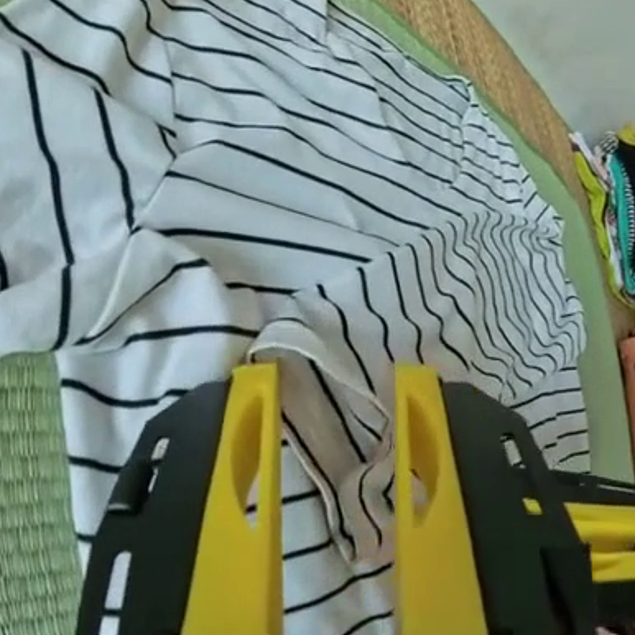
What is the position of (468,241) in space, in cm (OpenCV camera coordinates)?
(13.6, -7.2, 41.0)

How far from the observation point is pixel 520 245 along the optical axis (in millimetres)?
512

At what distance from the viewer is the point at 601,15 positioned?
2.415ft

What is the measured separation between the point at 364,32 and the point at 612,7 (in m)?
0.73

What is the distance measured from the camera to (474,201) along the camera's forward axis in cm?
45.3

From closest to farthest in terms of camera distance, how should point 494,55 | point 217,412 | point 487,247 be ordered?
point 217,412 < point 487,247 < point 494,55

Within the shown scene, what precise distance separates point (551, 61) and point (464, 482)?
3.668ft

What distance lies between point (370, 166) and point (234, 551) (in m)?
0.30

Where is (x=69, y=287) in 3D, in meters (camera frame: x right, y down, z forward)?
(-0.082, -0.012, 0.142)

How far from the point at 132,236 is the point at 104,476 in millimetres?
90

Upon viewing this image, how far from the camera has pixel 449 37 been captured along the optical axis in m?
0.58

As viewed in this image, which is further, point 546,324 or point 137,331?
point 546,324

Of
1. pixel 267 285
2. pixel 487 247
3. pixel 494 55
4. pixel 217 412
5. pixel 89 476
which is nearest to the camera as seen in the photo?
pixel 217 412

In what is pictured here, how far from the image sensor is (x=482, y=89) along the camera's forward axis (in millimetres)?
609

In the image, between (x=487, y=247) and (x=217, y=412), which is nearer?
(x=217, y=412)

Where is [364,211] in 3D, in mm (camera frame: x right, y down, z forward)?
(31, -71, 305)

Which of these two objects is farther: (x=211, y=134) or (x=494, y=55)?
(x=494, y=55)

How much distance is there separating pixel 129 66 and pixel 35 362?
0.15 meters

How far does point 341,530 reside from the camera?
0.21 meters

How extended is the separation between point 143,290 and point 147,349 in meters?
0.03

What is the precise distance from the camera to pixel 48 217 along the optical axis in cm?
15.9

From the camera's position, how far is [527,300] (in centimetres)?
49.4

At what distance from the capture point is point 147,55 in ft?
0.72
